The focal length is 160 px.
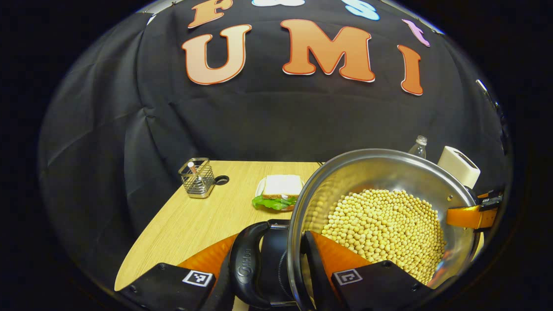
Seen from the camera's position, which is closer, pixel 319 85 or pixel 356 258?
pixel 356 258

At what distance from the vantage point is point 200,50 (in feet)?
1.356

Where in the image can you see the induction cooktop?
(275, 270)

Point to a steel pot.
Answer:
(379, 154)

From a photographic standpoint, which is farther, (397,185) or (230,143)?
(230,143)

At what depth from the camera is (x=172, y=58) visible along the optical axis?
422mm

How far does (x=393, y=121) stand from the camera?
1.583 ft

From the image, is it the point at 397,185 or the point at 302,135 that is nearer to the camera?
the point at 397,185

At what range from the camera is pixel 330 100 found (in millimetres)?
498

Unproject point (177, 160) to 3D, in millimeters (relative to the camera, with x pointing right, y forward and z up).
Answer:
(-515, 706, -26)

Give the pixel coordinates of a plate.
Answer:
(260, 189)

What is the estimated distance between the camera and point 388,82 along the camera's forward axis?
40.7cm

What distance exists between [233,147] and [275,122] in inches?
8.84

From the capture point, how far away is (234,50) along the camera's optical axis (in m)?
0.422

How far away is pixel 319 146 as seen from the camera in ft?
2.034

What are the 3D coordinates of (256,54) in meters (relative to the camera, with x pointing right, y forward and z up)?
(-0.062, 0.430, 0.393)

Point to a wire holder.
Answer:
(196, 177)

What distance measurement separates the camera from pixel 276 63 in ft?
1.473

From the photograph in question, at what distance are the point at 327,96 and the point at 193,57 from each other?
528mm

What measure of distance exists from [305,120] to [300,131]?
0.051m

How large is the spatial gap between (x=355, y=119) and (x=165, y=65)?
818mm
